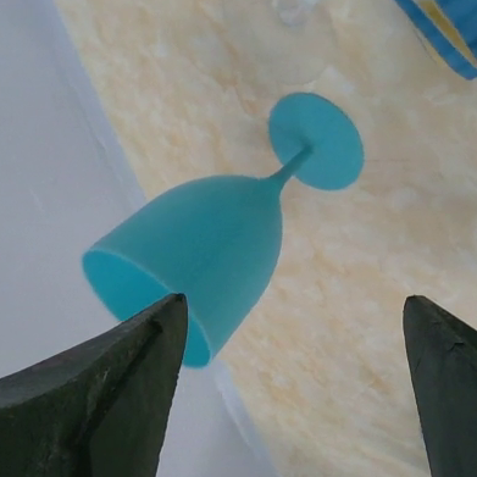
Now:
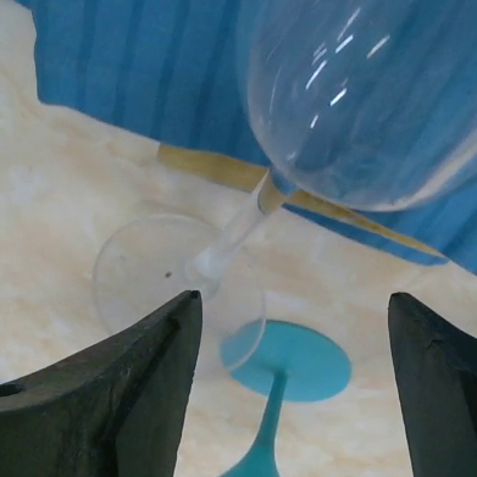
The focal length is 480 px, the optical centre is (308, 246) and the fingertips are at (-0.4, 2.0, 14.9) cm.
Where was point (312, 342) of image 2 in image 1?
[343, 130]
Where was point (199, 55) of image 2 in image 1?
out of view
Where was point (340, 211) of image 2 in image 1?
out of view
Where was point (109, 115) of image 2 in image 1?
out of view
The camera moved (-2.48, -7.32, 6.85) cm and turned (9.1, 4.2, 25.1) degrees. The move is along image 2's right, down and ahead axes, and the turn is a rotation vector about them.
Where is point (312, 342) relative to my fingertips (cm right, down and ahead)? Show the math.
Match in image 1: (343, 130)
Lens distortion: small
Corrected for the turn = (343, 130) rotated by (-9.1, -4.2, -25.1) degrees = (273, 210)
Parallax in y = 210 - 342 = -132 px
Pixels from centre = 210 - 246 = -36 px
Depth = (focal length · move down - pixels from centre · move ahead) / parallax = (480 · (-7.32) - (-36) · 6.85) / (-132) = (-3513.6 - (-246.6)) / (-132) = -3267 / (-132) = 24.8 cm
Right of the camera = (x - centre x) · depth / focal length = (312 - 308) · 24.8 / 480 = 0.2 cm
Down from the camera = (y - centre y) · depth / focal length = (342 - 246) · 24.8 / 480 = 5.0 cm
From the fingertips = (right, down, depth) - fingertips = (0.2, 5.0, 24.8) - (-0.4, 2.0, 14.9) = (0.6, 3.0, 9.9) cm
Between the fingers? no
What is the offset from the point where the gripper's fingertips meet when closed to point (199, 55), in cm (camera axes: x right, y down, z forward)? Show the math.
Match in image 1: out of view, so can't triangulate
Estimated depth ≈ 13.1 cm
Right of the camera = (x - centre x) · depth / focal length = (199 - 308) · 13.1 / 480 = -3.0 cm
Down from the camera = (y - centre y) · depth / focal length = (55 - 246) · 13.1 / 480 = -5.2 cm
From the fingertips = (right, down, depth) - fingertips = (-3.0, -5.2, 13.1) - (-0.4, 2.0, 14.9) = (-2.6, -7.2, -1.8) cm
Between the fingers? no
